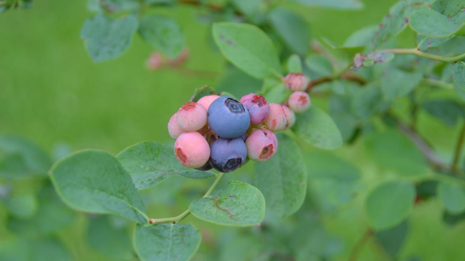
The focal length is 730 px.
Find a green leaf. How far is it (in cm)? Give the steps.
Position in the image: (154, 164)
Endpoints: (116, 157), (213, 175)
Span in pixels = √((213 − 116)² + (175 − 157)²) = 99 px
Real span ≈ 3.4 cm
Distance from the camera = focal length × real span / span in pixels = 730 × 3.4 / 99 = 25.1 cm
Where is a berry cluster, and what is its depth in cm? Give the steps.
Position in the image: (233, 128)
Endpoints: (175, 147), (308, 101)
Span in pixels = √((308 − 175)² + (147 − 101)²) = 141 px
Real span ≈ 4.6 cm
Distance from the camera = focal length × real span / span in pixels = 730 × 4.6 / 141 = 23.8 cm
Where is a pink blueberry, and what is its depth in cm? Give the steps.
Position in the image: (192, 149)
Endpoints: (179, 135), (204, 164)
Span in pixels = √((204 − 179)² + (164 − 135)²) = 38 px
Real span ≈ 1.2 cm
Distance from the camera = focal length × real span / span in pixels = 730 × 1.2 / 38 = 23.1 cm
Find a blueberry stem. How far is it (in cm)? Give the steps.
Position in the image: (188, 211)
Endpoints: (149, 224), (224, 174)
Span in pixels = √((224 − 149)² + (224 − 174)²) = 90 px
Real span ≈ 2.9 cm
Distance from the camera = focal length × real span / span in pixels = 730 × 2.9 / 90 = 23.5 cm
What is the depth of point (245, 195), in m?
0.229
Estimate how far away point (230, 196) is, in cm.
23.1
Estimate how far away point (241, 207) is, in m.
0.224
